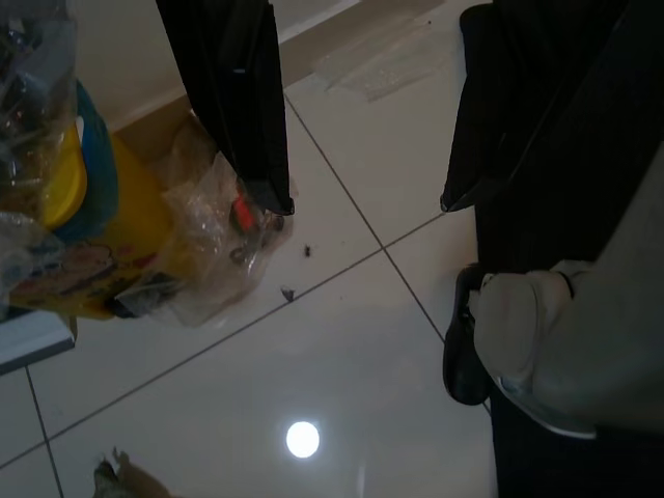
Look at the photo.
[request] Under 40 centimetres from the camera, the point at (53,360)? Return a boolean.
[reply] False
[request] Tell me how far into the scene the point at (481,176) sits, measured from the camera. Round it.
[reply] 9 centimetres.
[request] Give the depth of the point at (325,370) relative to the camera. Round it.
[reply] 57 centimetres.
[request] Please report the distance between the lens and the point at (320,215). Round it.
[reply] 62 centimetres.
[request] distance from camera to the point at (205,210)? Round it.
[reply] 49 centimetres.
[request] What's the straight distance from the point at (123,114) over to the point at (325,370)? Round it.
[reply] 44 centimetres.
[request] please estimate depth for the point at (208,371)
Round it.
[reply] 56 centimetres.
